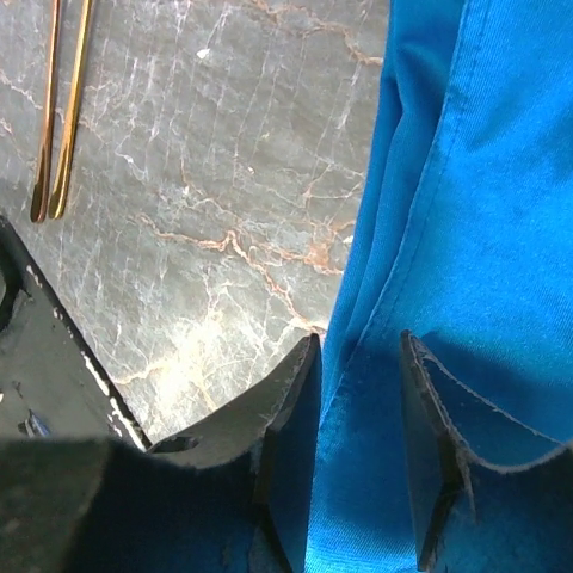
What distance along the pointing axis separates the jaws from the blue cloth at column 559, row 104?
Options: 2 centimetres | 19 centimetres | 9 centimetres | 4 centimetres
4 centimetres
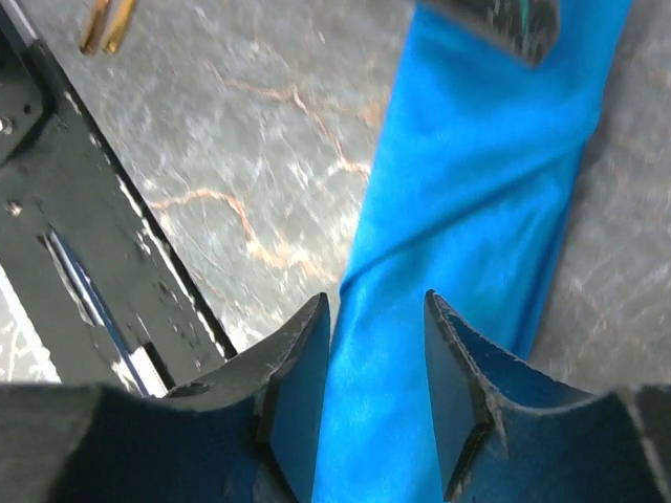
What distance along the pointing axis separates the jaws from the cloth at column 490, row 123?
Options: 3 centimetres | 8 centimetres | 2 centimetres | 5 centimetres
8 centimetres
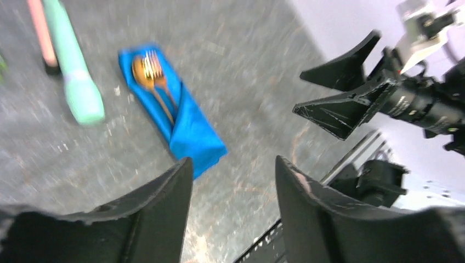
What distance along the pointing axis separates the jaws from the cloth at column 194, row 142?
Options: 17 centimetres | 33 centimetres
17 centimetres
